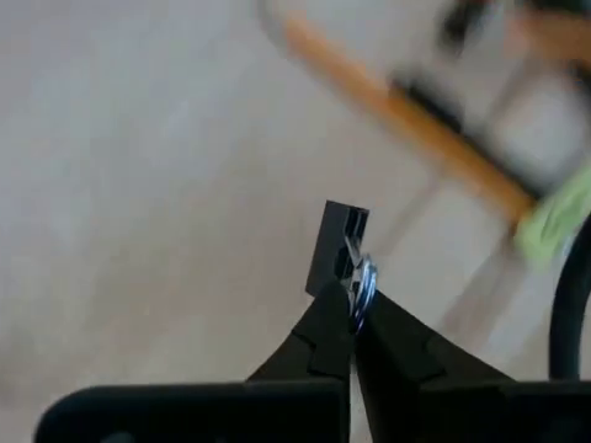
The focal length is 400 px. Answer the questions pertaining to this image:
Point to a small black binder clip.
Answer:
(341, 241)

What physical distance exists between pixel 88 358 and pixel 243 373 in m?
0.060

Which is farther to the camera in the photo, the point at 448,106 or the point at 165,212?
the point at 448,106

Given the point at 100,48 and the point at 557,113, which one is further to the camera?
the point at 557,113

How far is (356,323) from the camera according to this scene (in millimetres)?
86

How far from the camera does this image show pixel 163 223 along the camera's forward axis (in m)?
0.159

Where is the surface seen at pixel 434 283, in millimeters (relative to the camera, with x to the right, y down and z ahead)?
(65, 29, 185)

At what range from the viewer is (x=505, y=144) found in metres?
0.191

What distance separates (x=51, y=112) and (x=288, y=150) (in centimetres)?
9.0

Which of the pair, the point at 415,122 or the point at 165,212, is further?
the point at 415,122

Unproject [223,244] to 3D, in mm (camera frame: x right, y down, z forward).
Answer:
(-29, 9, 164)

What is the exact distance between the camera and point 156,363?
16.0 cm

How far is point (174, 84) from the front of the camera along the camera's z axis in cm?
15.9

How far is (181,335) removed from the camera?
162mm

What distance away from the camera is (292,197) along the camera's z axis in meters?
0.170

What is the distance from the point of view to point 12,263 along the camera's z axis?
14.9cm

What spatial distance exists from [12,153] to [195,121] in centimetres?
6.6

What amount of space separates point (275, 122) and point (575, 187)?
0.150 meters
